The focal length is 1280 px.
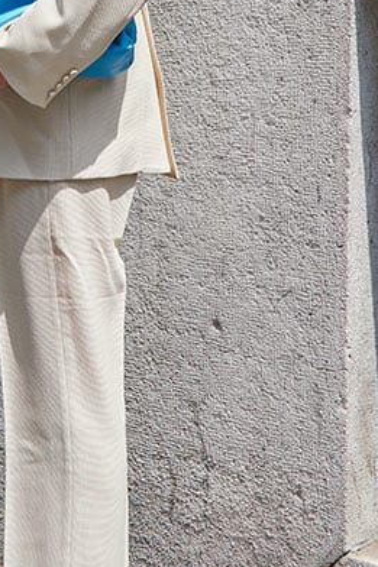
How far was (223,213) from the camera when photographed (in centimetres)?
318

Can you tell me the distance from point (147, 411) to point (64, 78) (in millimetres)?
1212

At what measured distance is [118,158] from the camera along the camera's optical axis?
8.55 feet

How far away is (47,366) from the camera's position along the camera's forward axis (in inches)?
103

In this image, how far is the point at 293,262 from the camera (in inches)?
121

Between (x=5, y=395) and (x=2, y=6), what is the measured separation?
0.83 m

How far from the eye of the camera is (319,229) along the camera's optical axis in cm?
303

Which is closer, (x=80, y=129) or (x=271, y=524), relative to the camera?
(x=80, y=129)

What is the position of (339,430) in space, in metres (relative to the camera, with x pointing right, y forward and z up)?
(0.35, 3.04, -0.34)

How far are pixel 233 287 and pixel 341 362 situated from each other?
0.34 metres

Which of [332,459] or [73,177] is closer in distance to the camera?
[73,177]

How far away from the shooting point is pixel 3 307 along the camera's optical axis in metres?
2.69

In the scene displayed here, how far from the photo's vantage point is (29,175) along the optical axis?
2562 mm

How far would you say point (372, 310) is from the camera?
121 inches

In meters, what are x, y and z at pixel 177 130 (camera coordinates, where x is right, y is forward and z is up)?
(-0.03, 3.24, 0.39)

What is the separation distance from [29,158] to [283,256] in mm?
784

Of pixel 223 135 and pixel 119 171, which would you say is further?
pixel 223 135

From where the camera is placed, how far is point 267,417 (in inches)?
124

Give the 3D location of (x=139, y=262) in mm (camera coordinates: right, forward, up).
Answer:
(-129, 3355, 55)

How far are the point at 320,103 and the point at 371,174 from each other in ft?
0.68

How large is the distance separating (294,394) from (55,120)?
96 centimetres
